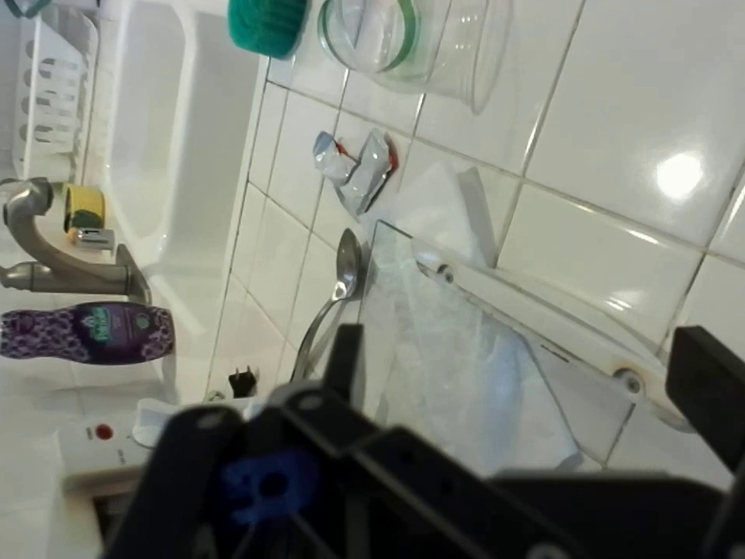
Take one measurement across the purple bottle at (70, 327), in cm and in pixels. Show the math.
Physical size ≈ 7.4 cm
Endpoints: (70, 307), (70, 360)
Size in the image = 360 − 307 = 53 px
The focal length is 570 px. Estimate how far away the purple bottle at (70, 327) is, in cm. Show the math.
Depth = focal length × physical size / size in the image = 570 × 7.4 / 53 = 79.6 cm
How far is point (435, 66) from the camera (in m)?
0.391
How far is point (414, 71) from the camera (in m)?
0.409
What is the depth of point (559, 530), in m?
0.075
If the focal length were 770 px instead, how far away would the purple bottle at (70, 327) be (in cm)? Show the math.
Depth = focal length × physical size / size in the image = 770 × 7.4 / 53 = 107.5 cm
